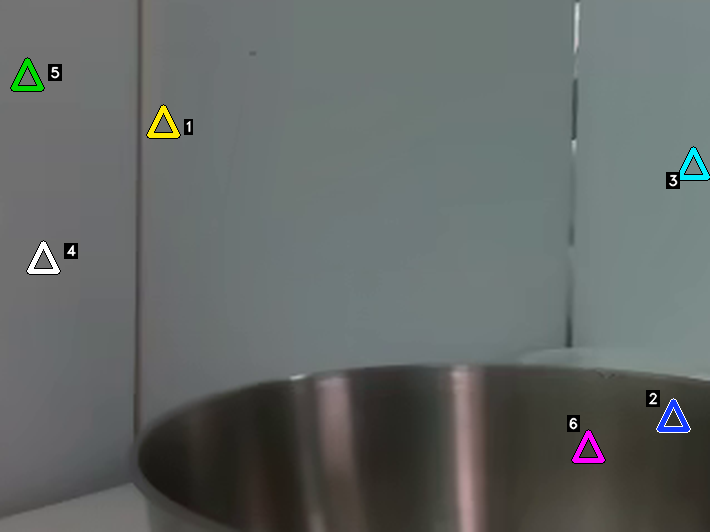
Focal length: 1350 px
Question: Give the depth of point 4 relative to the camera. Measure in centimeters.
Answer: 60.9

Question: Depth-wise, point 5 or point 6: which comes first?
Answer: point 6

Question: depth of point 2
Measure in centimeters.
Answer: 43.6

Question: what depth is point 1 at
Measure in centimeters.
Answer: 65.2

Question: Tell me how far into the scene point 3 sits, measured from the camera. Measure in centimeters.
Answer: 89.1

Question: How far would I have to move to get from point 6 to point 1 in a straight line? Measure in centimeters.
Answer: 29.7

